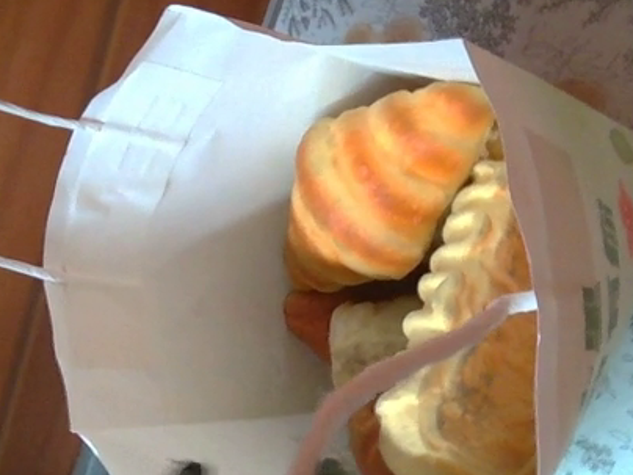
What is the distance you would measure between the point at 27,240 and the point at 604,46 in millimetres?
505

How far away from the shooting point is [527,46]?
1.363 ft

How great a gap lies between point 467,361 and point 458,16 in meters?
0.312

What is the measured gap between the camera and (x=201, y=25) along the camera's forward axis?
0.231 metres

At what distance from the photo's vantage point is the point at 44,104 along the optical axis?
0.535 m

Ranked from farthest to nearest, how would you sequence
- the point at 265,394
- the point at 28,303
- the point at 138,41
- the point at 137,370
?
1. the point at 28,303
2. the point at 138,41
3. the point at 265,394
4. the point at 137,370

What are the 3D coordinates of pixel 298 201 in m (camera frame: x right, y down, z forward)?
(-0.009, -0.016, 0.287)

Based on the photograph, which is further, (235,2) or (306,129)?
(235,2)

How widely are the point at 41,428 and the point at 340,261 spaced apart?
58.1 centimetres

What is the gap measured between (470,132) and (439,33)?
240 millimetres

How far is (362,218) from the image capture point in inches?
10.53

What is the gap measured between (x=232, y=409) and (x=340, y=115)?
0.514 feet

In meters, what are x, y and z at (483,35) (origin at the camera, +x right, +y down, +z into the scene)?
(0.111, -0.135, 0.438)

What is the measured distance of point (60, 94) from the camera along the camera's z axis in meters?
0.541

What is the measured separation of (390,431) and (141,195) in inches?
5.81

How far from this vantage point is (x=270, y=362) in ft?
1.114

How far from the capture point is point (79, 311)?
258 millimetres

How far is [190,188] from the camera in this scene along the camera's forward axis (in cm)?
28.6

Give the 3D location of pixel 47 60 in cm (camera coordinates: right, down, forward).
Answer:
(-23.5, -15.5, 52.1)

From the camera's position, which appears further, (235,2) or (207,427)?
(235,2)

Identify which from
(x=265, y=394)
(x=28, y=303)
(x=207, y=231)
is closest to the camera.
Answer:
(x=207, y=231)

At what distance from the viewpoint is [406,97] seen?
0.256 metres

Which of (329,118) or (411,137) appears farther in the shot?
(329,118)
